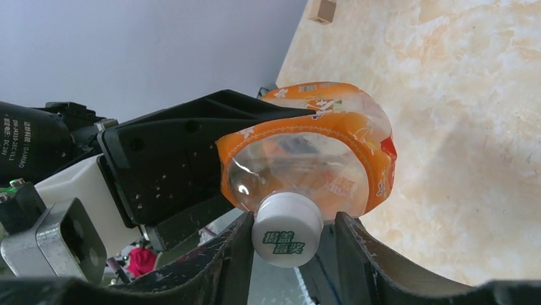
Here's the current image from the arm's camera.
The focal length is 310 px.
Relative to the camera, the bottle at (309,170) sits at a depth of 162 millimetres.
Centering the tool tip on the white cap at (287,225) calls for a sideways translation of 3 millimetres to the left.
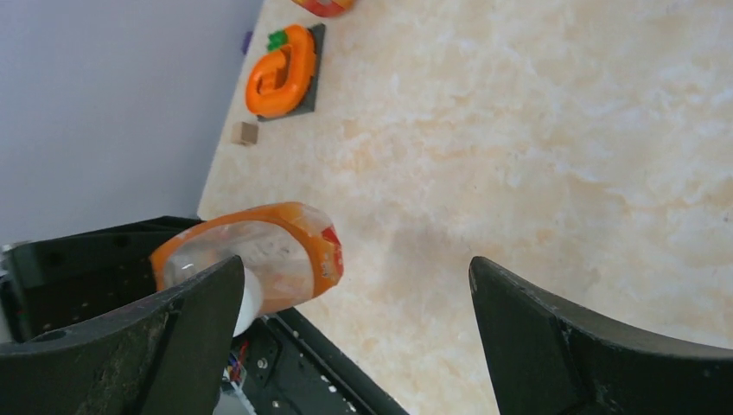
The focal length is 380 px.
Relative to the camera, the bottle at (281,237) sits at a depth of 209 millimetres.
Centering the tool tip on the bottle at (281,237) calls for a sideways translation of 44 millimetres to the left.
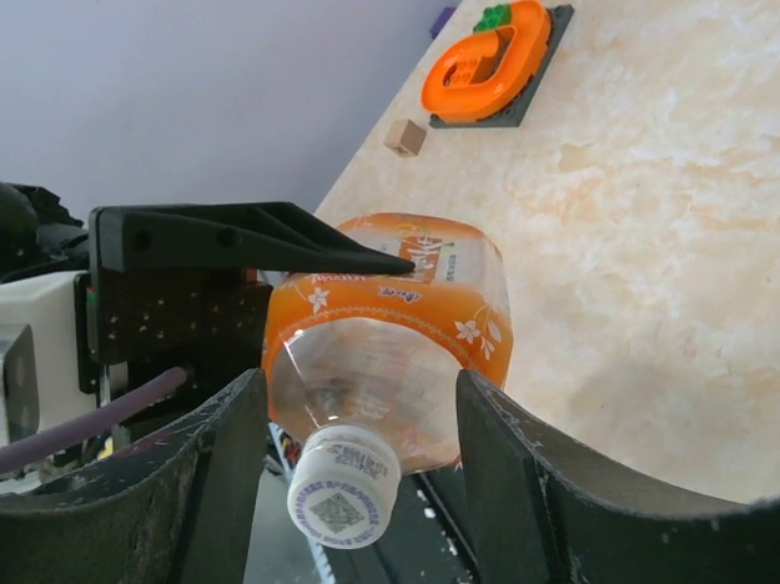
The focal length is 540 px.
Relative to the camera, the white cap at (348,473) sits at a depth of 149 millimetres.
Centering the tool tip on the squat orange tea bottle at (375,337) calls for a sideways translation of 3 millimetres to the right.
